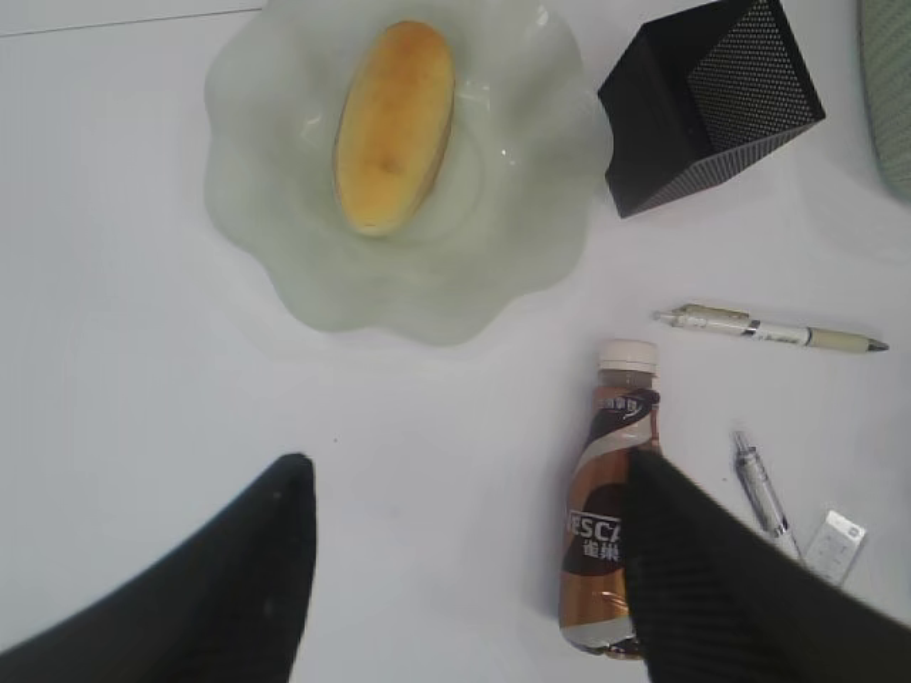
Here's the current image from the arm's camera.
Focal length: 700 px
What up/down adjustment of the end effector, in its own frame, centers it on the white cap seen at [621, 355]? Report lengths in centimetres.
down 8.5 cm
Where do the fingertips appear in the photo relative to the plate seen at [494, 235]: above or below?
below
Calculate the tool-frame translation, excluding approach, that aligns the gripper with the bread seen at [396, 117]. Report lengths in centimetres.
left 3.5 cm, up 4.0 cm
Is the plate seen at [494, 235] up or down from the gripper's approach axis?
down
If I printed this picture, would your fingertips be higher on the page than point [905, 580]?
yes
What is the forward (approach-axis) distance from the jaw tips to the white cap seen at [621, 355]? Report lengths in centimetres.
25.3 cm
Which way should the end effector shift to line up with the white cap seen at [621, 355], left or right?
right
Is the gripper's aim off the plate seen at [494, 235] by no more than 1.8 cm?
no
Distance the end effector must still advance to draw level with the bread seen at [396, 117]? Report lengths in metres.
0.272 m
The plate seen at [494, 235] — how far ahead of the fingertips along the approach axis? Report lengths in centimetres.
30.9 cm
